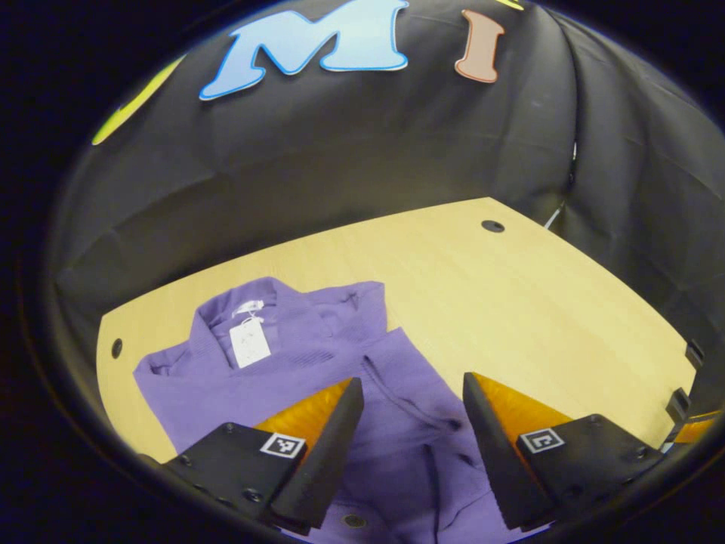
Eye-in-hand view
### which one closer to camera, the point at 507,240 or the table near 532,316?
The table near 532,316.

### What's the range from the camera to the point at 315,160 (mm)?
~422 millimetres.

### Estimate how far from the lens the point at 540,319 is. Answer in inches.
~11.0 inches.

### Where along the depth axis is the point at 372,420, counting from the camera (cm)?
~18.1 centimetres.

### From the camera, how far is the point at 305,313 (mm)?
~291 millimetres.

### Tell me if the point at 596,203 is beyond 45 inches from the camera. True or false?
False.

